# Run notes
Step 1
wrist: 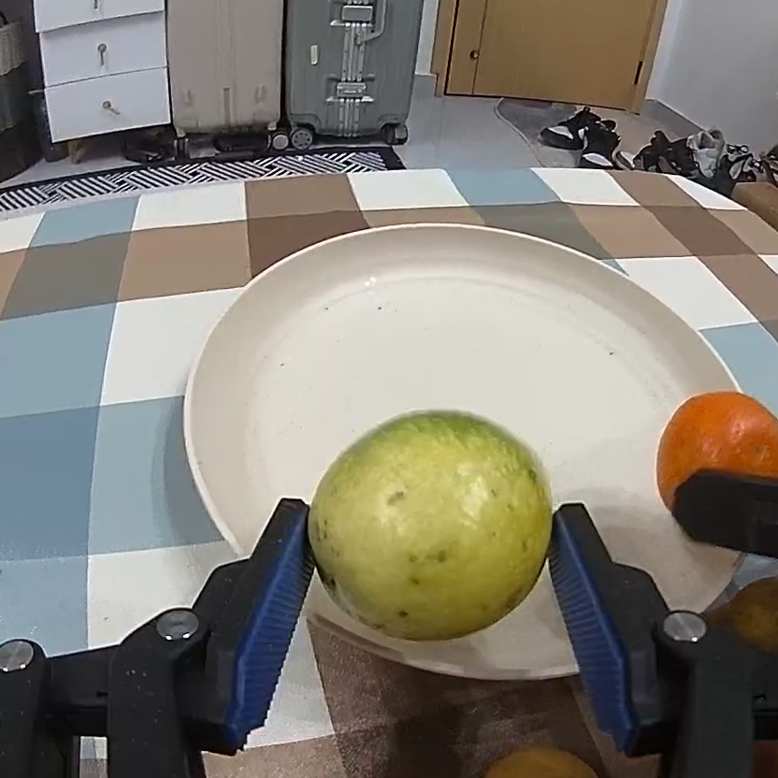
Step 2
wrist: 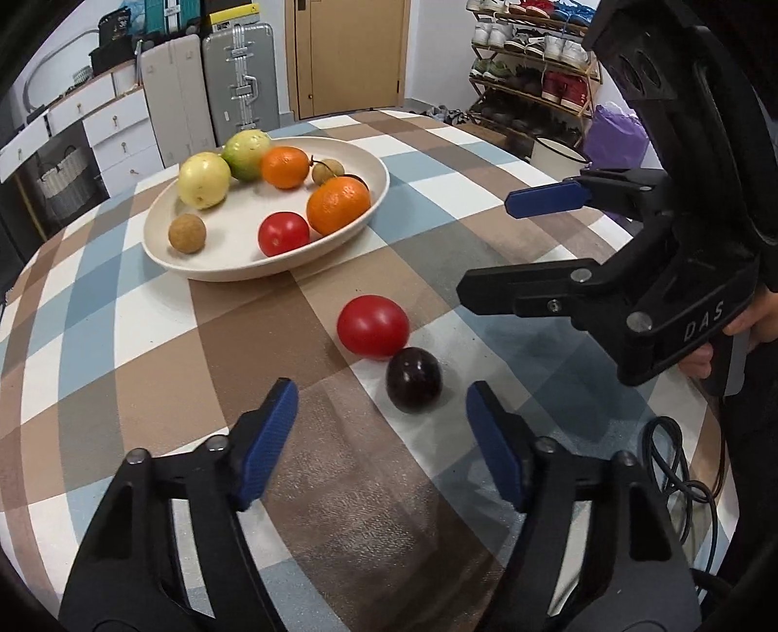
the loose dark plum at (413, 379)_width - 3 cm
